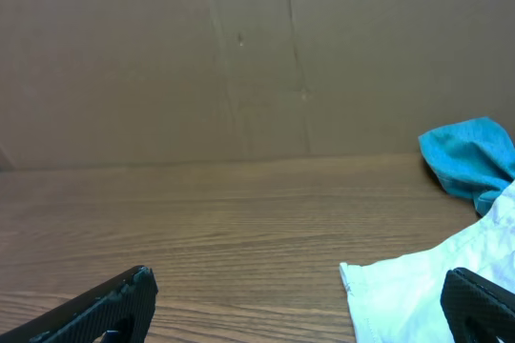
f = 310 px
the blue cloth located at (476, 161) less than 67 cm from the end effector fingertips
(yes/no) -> Yes.
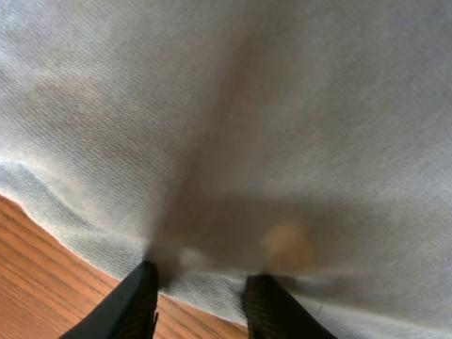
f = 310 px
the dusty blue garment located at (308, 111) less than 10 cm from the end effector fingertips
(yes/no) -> Yes.
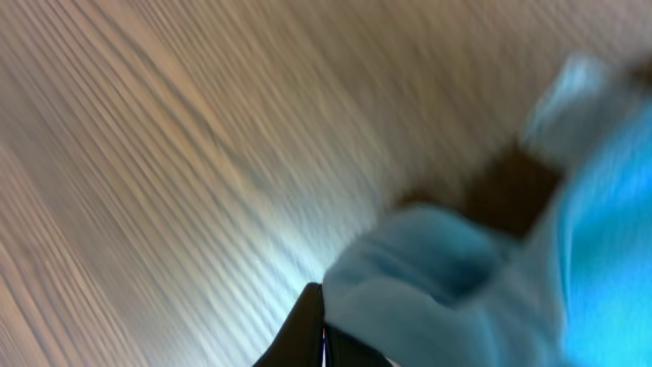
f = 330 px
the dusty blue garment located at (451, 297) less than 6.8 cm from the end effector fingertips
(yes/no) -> Yes.
